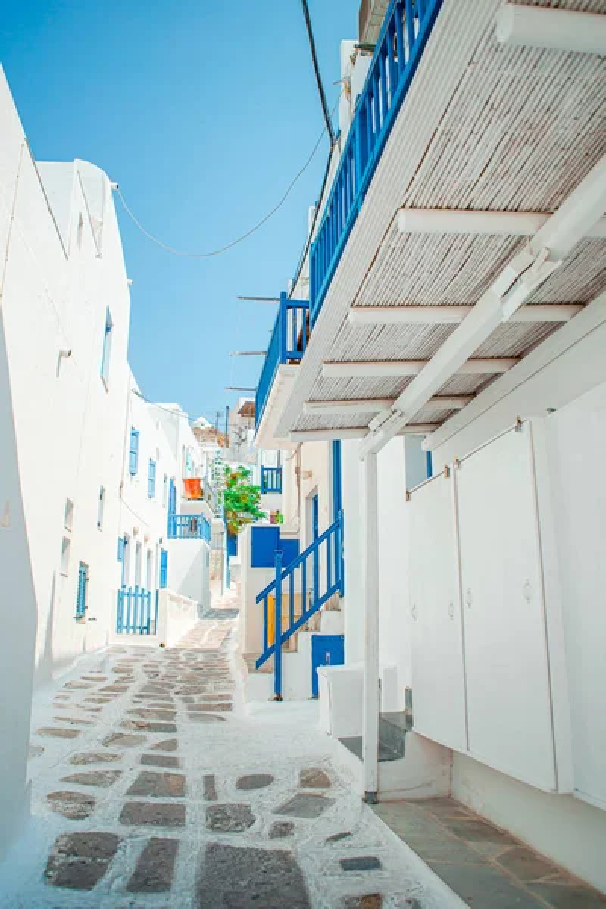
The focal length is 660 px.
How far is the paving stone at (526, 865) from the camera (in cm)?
330.8
